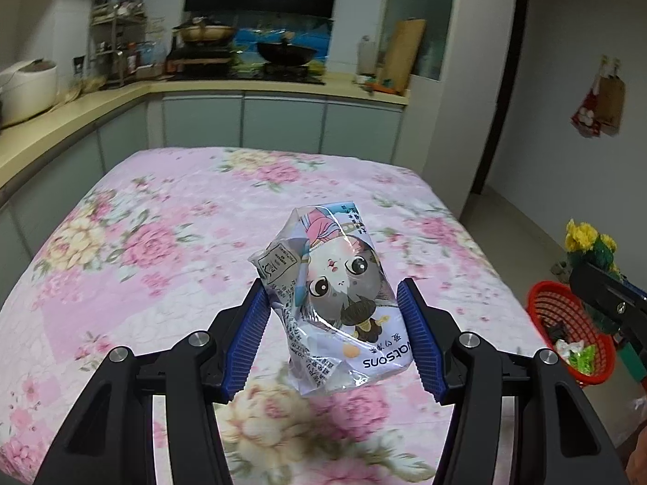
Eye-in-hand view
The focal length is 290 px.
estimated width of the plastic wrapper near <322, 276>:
4.3 cm.
